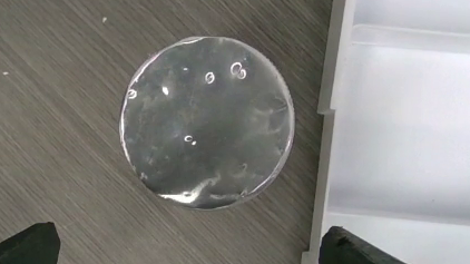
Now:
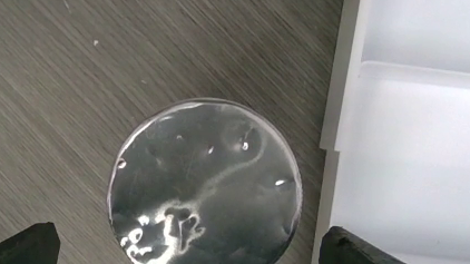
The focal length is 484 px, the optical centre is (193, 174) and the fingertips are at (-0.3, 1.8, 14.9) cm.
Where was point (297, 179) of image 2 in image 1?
[290, 107]
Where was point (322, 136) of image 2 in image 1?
[319, 101]
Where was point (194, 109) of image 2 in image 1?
[195, 43]
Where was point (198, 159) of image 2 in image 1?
[200, 86]
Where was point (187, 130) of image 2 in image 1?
[190, 61]
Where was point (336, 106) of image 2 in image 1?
[331, 70]
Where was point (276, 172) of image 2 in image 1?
[271, 97]
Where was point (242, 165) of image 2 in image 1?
[239, 90]
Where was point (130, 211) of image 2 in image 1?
[141, 135]
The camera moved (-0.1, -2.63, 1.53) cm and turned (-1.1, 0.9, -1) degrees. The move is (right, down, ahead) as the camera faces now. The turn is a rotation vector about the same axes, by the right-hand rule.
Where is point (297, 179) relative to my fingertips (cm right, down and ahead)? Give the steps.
In image 1: (290, 107)
Lens distortion: small
Without the rotation = (290, 107) rotated by (1.1, -0.9, 1) degrees = (284, 99)
Parallax in y = 99 - 179 = -80 px
Pixels from centre = 99 - 174 = -75 px
Depth = (focal length * move down - pixels from centre * move ahead) / parallax = (484 * (-2.63) - (-75) * 1.53) / (-80) = (-1272.92 - (-114.75)) / (-80) = -1158.17 / (-80) = 14.5 cm
Right of the camera = (x - centre x) * depth / focal length = (297 - 193) * 14.5 / 484 = 3.1 cm
Down from the camera = (y - centre y) * depth / focal length = (179 - 174) * 14.5 / 484 = 0.1 cm
From the fingertips = (right, down, depth) - fingertips = (3.1, 0.1, 14.5) - (-0.3, 1.8, 14.9) = (3.4, -1.7, -0.4) cm
Would the fingertips close on that exact spot? maybe
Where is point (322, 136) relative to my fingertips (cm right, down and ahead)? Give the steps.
In image 1: (319, 101)
Lens distortion: small
Without the rotation = (319, 101) rotated by (1.1, -0.9, 1) degrees = (313, 94)
Parallax in y = 94 - 136 = -42 px
Pixels from centre = 94 - 174 = -80 px
Depth = (focal length * move down - pixels from centre * move ahead) / parallax = (484 * (-2.63) - (-80) * 1.53) / (-42) = (-1272.92 - (-122.4)) / (-42) = -1150.52 / (-42) = 27.4 cm
Right of the camera = (x - centre x) * depth / focal length = (322 - 193) * 27.4 / 484 = 7.3 cm
Down from the camera = (y - centre y) * depth / focal length = (136 - 174) * 27.4 / 484 = -2.2 cm
From the fingertips = (right, down, depth) - fingertips = (7.3, -2.2, 27.4) - (-0.3, 1.8, 14.9) = (7.6, -4.0, 12.5) cm
Would the fingertips close on that exact spot? no
